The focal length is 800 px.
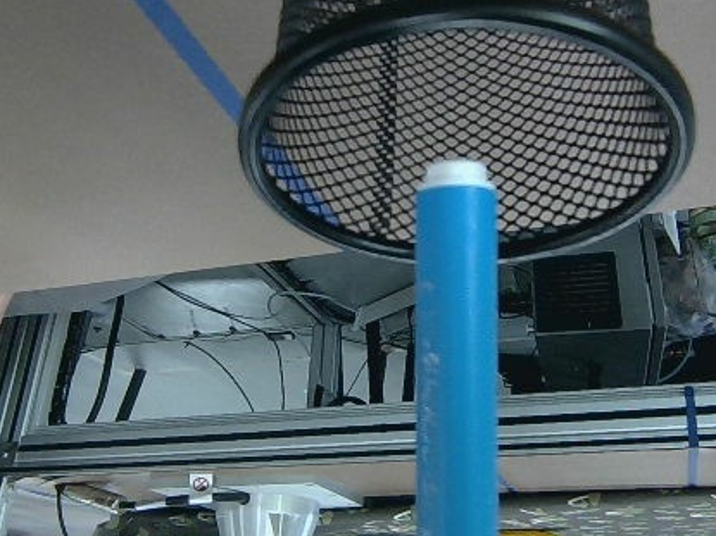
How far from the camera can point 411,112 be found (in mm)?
213

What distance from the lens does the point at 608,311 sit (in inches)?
55.50

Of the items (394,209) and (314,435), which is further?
(314,435)

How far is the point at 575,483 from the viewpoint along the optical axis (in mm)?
1080

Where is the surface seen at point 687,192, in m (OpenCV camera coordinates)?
(0.148, -0.034, 0.351)

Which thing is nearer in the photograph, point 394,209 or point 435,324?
point 435,324

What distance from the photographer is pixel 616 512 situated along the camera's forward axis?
122.1 centimetres

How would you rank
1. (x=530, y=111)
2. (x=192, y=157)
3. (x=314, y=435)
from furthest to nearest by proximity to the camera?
1. (x=314, y=435)
2. (x=192, y=157)
3. (x=530, y=111)

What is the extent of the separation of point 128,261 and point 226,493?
0.754 metres

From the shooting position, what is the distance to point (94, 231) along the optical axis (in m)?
0.414

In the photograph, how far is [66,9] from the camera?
26.9 centimetres

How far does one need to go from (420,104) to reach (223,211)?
19.5cm

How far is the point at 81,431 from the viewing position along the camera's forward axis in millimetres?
1164

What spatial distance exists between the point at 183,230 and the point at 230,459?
706 mm

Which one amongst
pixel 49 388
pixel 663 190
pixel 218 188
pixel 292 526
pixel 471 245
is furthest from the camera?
pixel 49 388

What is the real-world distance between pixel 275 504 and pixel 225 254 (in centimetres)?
78.9

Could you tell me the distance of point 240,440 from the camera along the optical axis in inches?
42.05

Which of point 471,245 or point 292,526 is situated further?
point 292,526

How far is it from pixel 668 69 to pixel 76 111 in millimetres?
249

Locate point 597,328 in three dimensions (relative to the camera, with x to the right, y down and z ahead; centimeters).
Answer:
(42.7, 10.8, 140.3)

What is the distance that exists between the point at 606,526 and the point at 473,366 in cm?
136.9

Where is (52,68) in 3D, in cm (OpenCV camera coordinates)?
(-11.3, -7.4, 29.7)

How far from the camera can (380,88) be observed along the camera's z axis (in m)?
0.210
